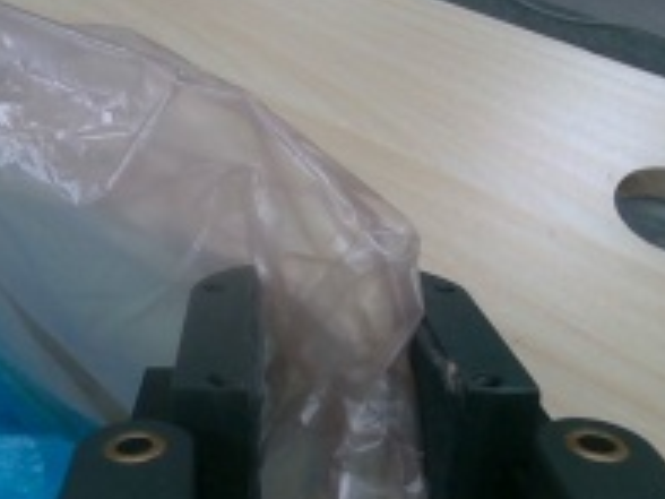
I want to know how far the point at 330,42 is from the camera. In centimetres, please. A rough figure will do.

39 centimeters.

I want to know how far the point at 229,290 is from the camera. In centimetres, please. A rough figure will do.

9 centimeters.

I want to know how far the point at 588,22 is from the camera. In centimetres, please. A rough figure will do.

154 centimeters.

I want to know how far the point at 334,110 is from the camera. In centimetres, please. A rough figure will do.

35 centimeters.

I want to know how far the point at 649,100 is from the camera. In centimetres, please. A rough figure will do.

37 centimeters.

